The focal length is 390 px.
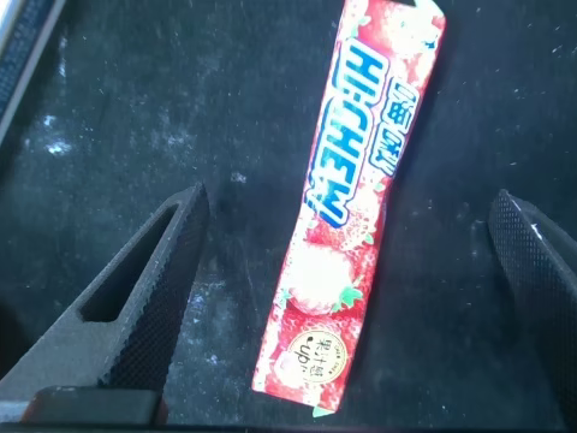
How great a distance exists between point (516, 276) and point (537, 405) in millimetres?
61

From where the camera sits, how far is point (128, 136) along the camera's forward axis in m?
0.14

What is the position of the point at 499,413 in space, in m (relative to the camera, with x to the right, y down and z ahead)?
(0.077, 0.072, 0.135)

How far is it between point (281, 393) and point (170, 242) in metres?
0.06

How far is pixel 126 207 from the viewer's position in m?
0.14

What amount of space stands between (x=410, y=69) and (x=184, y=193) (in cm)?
7.6

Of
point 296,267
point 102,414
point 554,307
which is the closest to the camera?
point 102,414

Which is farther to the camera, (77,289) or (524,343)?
(77,289)

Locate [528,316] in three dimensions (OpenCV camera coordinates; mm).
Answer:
(65, 27, 100)

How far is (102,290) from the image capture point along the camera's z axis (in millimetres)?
94

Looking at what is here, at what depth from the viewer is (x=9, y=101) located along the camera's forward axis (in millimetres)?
138

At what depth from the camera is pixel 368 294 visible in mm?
124

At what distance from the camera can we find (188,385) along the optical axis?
0.490 ft

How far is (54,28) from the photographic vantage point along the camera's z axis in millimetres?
137

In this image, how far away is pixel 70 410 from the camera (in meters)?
0.07

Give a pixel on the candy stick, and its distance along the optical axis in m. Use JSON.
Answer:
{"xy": [351, 206], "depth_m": 0.115}

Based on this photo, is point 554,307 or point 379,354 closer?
point 554,307

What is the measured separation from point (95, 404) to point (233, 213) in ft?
0.26
